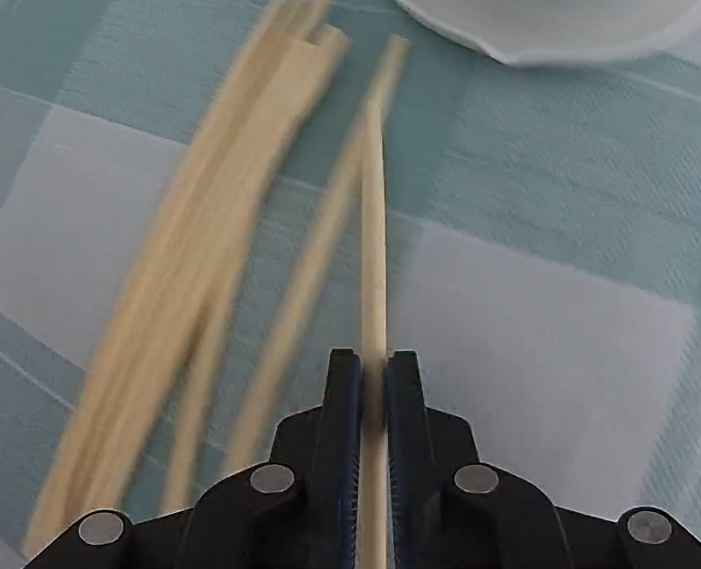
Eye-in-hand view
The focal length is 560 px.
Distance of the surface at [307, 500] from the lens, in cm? Along the camera's viewing axis, the surface at [307, 500] is 8.1 cm out.
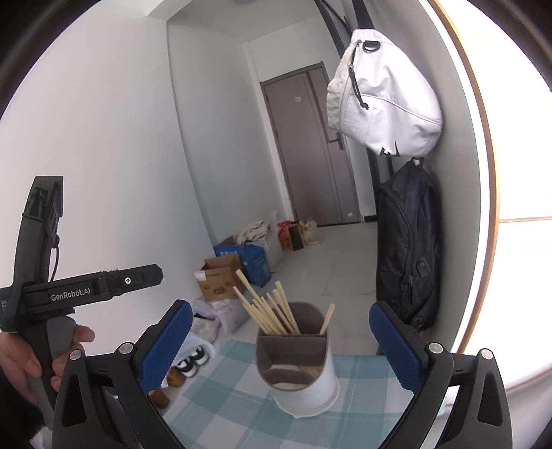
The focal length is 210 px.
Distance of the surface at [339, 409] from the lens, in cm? Along the camera's viewing axis, the surface at [339, 409] is 26.1 cm out.
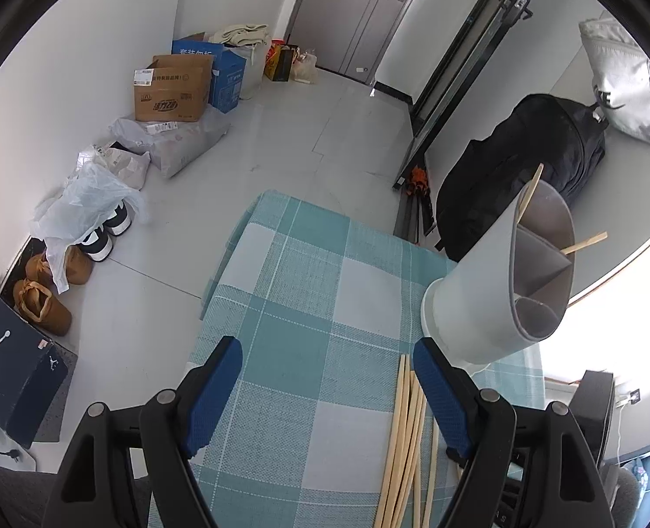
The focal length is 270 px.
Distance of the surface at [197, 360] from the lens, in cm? Along the camera's viewing axis, the surface at [197, 360] is 17.7 cm out.
